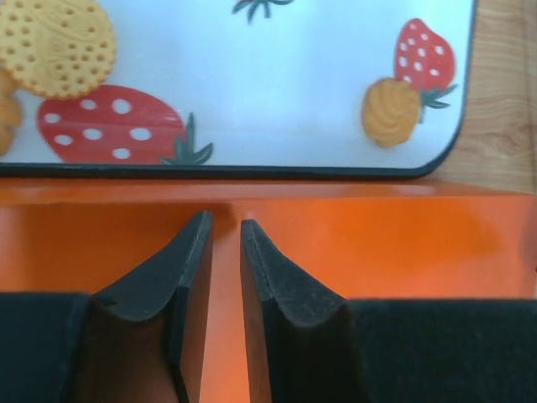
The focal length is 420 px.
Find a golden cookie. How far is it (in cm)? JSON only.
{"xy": [53, 35], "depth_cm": 17.0}
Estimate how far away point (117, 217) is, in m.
0.146
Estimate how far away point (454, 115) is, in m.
0.279
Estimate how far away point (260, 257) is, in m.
0.102
